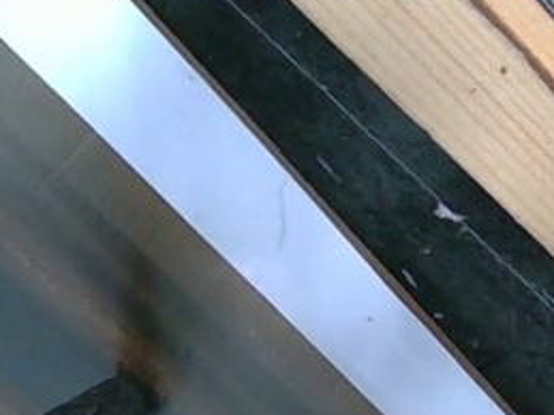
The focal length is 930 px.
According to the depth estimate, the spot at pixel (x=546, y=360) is 0.149 m from the camera.
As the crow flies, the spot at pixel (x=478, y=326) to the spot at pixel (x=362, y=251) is 0.024 m.
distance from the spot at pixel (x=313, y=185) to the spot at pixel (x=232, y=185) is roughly 0.012 m
